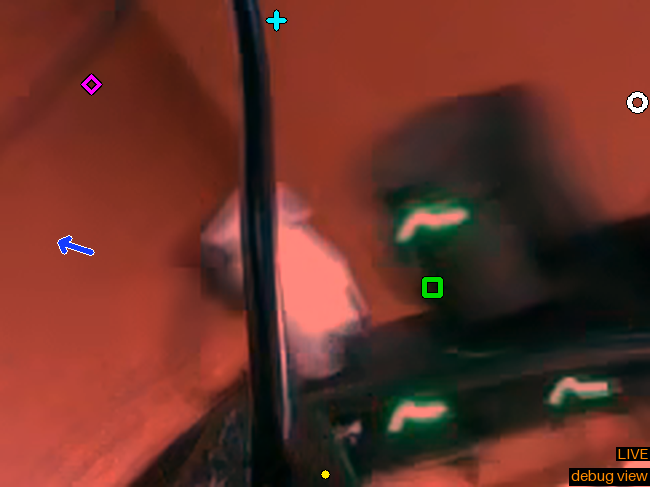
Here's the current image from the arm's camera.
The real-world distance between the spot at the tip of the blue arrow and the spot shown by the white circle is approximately 58.7 cm.
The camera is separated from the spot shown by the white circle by 89.4 cm.
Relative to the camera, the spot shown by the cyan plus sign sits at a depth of 96.9 cm.
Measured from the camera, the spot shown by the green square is 30.5 cm away.
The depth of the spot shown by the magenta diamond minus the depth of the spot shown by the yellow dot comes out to 78.7 cm.
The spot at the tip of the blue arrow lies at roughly 73.4 cm from the camera.
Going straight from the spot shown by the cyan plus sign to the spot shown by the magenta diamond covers 22.9 cm.
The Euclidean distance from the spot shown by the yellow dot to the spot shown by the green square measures 22.9 cm.
